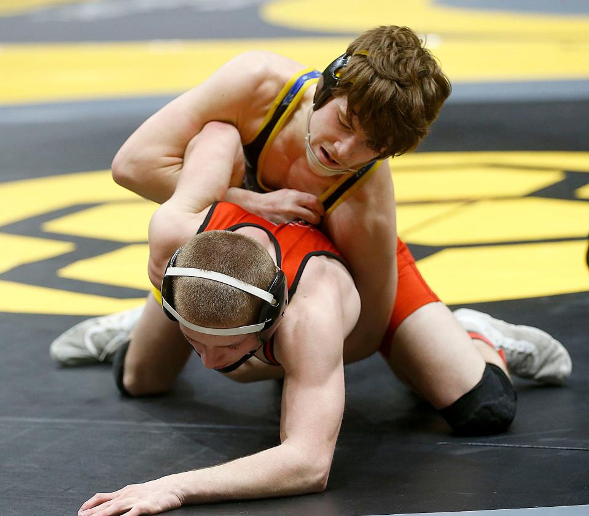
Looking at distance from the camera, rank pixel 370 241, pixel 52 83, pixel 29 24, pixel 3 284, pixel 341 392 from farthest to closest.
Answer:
1. pixel 29 24
2. pixel 52 83
3. pixel 3 284
4. pixel 370 241
5. pixel 341 392

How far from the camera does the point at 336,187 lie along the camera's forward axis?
17.9 feet

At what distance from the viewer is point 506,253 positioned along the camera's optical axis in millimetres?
8836

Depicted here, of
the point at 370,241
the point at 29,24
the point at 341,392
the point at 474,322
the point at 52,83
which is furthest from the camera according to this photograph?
the point at 29,24

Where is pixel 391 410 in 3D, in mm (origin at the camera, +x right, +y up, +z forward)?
(320, -505, 5898)

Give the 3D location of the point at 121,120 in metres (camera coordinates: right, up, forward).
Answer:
(-1.51, 1.20, 15.60)

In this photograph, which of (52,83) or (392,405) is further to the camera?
(52,83)

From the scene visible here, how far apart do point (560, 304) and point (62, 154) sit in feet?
21.8

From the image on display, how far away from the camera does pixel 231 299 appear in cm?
418

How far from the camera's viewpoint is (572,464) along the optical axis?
15.9 ft

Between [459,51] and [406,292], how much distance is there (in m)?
15.8

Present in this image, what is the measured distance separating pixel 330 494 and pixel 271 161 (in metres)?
1.51

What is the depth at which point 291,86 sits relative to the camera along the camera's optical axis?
18.2 ft

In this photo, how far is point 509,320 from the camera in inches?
286

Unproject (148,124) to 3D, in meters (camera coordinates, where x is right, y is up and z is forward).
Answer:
(-0.47, 0.43, 5.74)

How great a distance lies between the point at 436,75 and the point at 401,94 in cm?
24

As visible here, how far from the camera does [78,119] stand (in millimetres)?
15797

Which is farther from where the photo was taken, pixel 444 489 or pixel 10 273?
pixel 10 273

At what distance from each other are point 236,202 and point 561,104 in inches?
424

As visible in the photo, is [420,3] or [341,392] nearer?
[341,392]

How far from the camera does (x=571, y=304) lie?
752 centimetres

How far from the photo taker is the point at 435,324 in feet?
19.2

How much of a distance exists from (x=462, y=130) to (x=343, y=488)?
979 cm
